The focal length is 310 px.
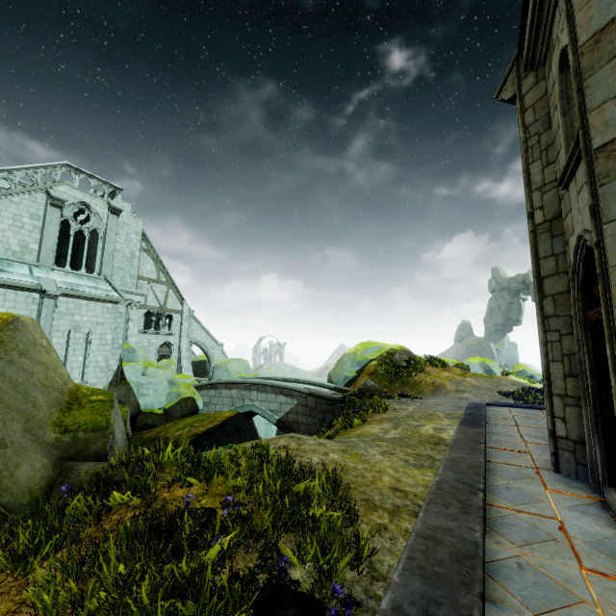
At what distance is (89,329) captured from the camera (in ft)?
60.4

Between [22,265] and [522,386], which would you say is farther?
[522,386]

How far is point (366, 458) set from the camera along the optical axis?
6199mm

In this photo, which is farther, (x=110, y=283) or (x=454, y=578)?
(x=110, y=283)

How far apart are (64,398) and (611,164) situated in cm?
1003

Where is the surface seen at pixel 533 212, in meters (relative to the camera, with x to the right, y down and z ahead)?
(4.72, -2.00, 6.44)

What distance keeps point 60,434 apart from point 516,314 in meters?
77.0

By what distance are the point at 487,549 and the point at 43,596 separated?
4315mm

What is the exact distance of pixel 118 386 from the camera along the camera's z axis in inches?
760

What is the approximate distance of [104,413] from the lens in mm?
7004

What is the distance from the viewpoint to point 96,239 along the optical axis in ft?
73.5

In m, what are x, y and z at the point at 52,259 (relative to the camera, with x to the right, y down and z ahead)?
(-14.52, -2.76, 17.50)

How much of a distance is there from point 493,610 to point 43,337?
9905 millimetres

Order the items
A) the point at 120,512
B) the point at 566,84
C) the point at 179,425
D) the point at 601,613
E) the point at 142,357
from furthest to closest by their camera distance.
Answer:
1. the point at 142,357
2. the point at 179,425
3. the point at 566,84
4. the point at 120,512
5. the point at 601,613

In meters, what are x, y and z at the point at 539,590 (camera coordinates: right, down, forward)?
(2.11, 2.57, 2.80)

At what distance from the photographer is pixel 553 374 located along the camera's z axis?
5.88 meters

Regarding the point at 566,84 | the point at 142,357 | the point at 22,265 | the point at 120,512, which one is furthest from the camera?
the point at 142,357

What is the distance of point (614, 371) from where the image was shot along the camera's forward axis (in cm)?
298

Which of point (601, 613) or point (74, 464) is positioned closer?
point (601, 613)

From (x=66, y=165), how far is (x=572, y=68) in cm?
2400

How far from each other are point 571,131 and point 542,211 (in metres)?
1.50

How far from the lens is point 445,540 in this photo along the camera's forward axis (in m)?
3.34

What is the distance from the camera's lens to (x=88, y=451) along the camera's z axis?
6.01 metres
